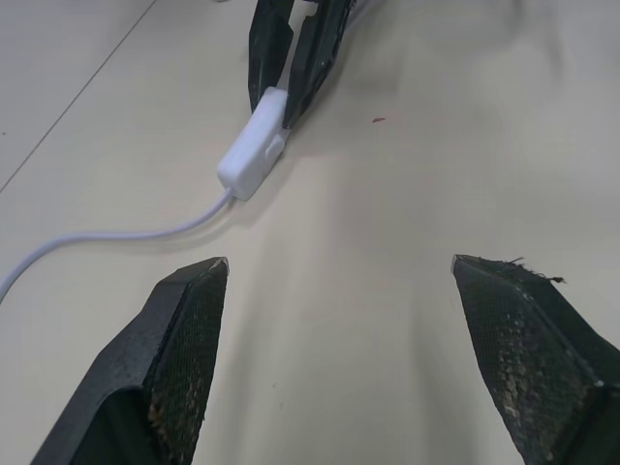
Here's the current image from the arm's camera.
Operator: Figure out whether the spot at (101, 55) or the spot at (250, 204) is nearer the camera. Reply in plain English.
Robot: The spot at (250, 204) is the nearer one.
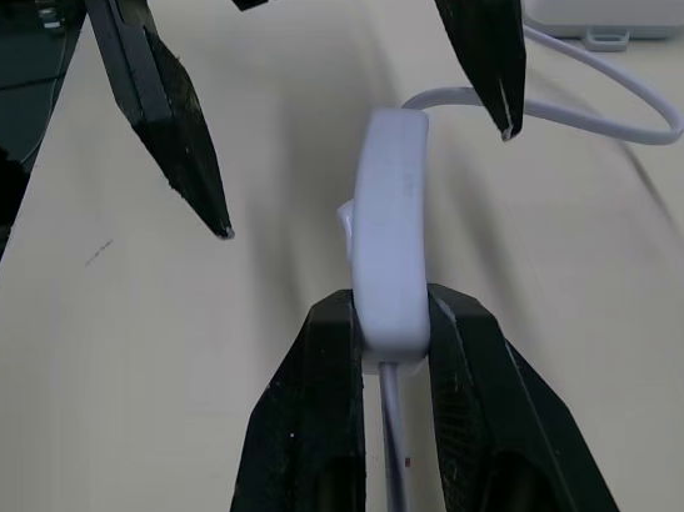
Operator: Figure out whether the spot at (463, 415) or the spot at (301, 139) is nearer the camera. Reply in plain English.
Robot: The spot at (463, 415) is the nearer one.
